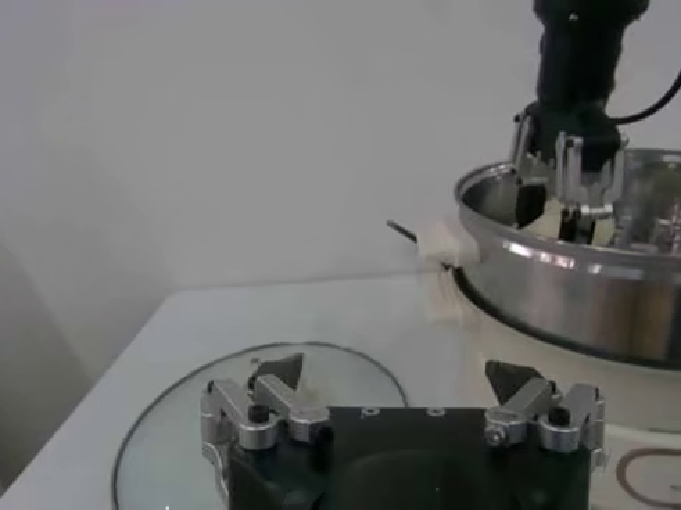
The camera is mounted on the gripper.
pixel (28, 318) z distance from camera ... 799 mm
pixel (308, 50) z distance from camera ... 597 mm
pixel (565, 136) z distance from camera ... 288 mm
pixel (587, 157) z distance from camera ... 282 mm
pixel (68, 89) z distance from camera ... 641 mm
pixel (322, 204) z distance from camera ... 683 mm
